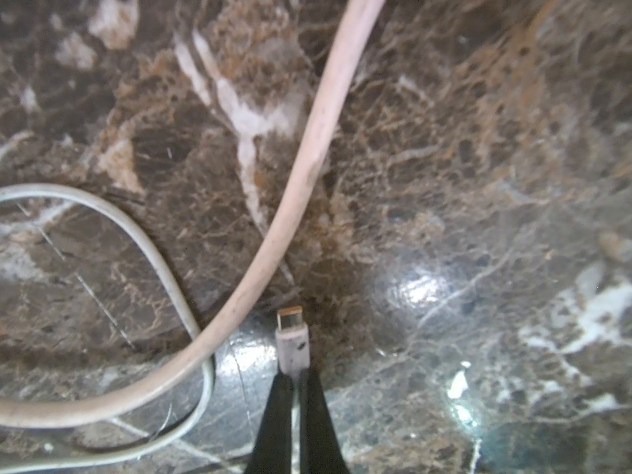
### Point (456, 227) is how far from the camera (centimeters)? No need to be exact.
8 cm

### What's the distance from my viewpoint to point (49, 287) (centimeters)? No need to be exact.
9 cm

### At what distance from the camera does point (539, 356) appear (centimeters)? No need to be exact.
9 cm

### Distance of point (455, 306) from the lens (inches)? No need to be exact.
3 in

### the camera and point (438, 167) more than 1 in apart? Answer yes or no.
Yes

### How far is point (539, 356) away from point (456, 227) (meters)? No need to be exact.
0.05 m

